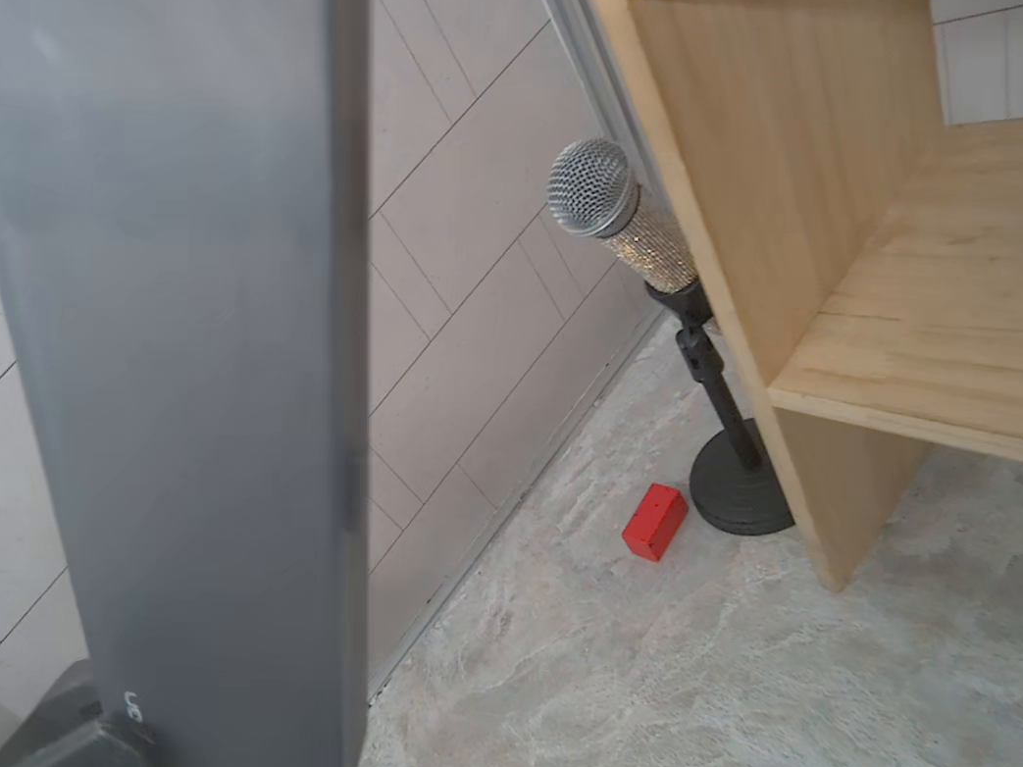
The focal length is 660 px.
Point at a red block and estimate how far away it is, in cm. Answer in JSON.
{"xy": [662, 509], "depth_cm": 58.7}
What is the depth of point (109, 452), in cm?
14.4
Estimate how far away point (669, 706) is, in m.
0.52
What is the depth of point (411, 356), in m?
0.71
